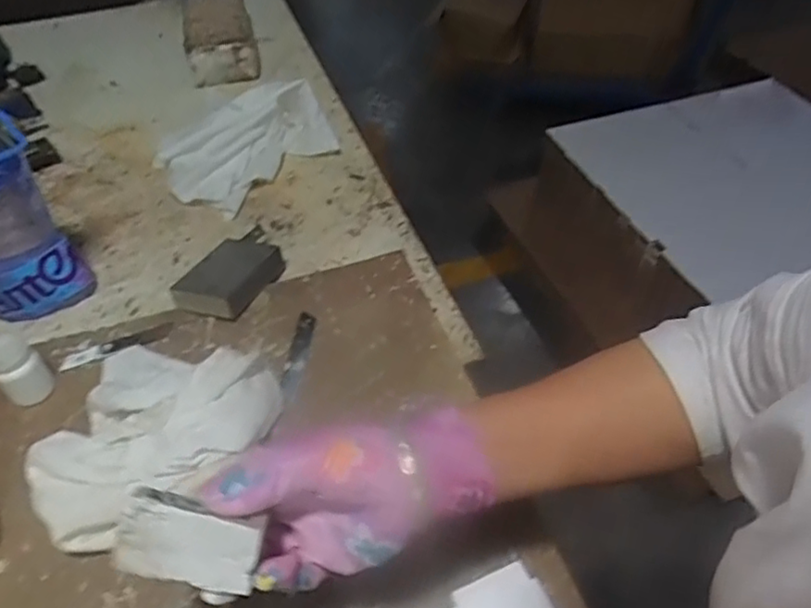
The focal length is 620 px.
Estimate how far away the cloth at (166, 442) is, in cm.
49.3
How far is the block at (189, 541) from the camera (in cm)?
31.7
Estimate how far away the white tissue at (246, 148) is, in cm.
78.1
